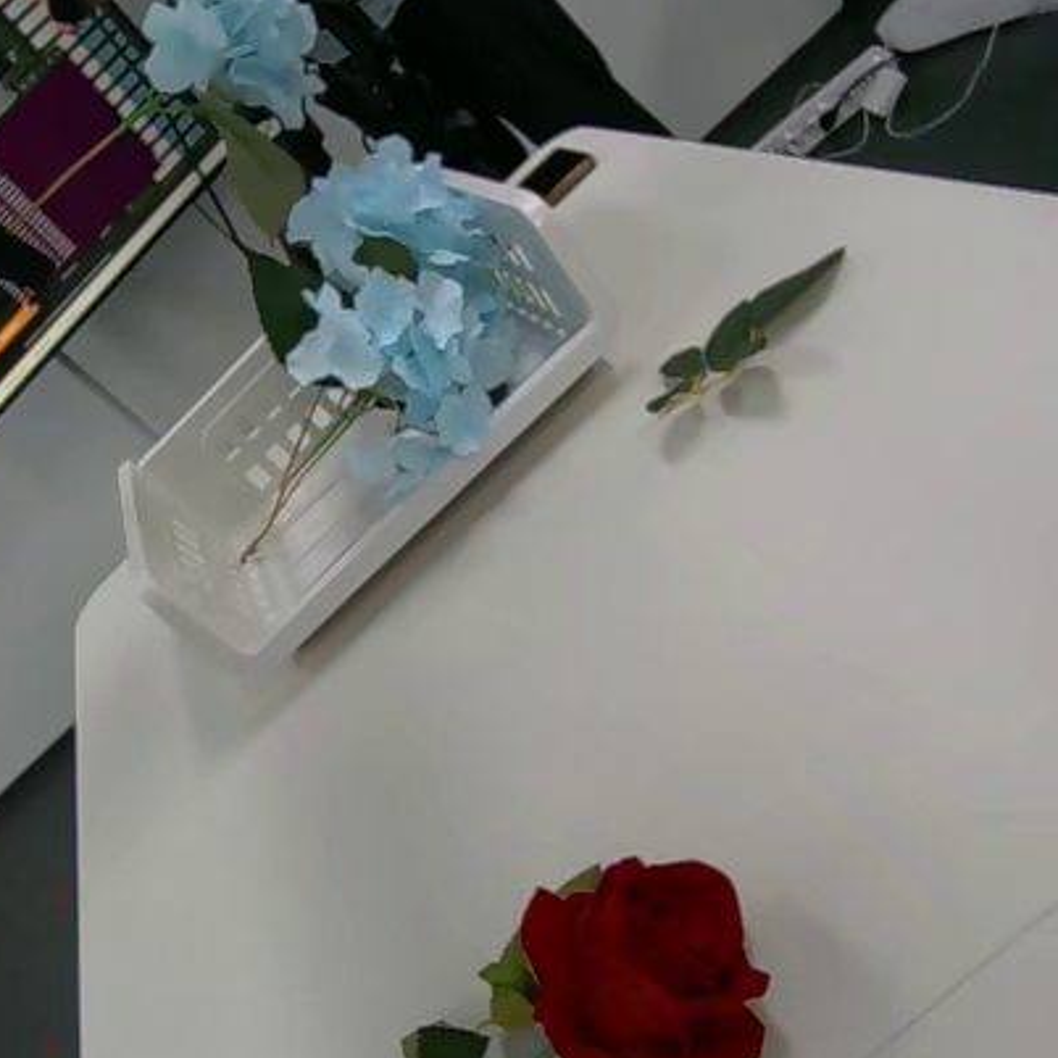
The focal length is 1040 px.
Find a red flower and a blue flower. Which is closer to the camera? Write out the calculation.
Red flower: pixel (643, 977), depth: about 33.3 cm
Blue flower: pixel (340, 346), depth: about 63.5 cm
Compare the depths: 33.3 < 63.5
Closer: red flower
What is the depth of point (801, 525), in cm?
49.5
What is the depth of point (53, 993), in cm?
215.3
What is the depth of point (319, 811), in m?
0.612
